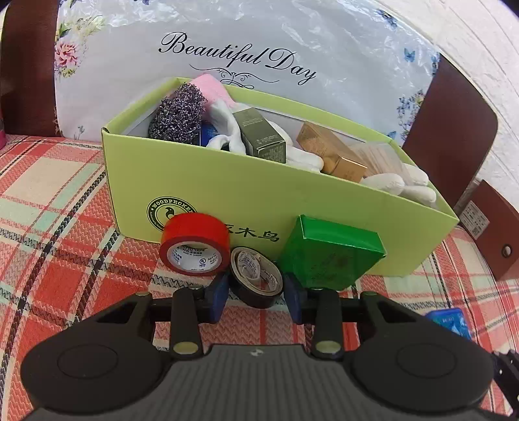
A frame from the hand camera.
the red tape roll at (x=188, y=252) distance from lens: 159 mm
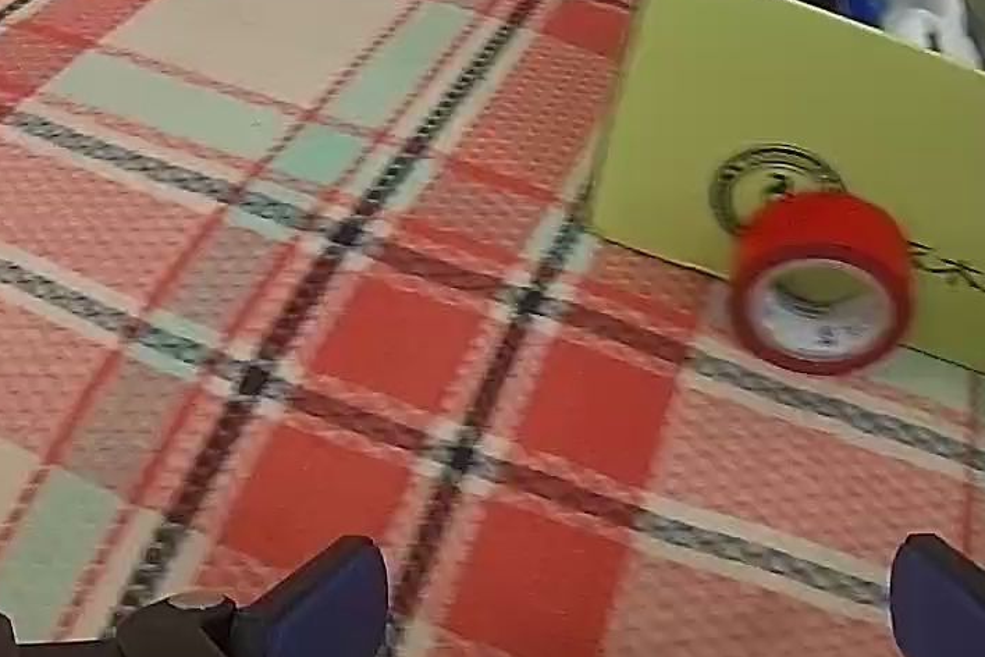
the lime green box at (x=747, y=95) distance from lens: 234 mm
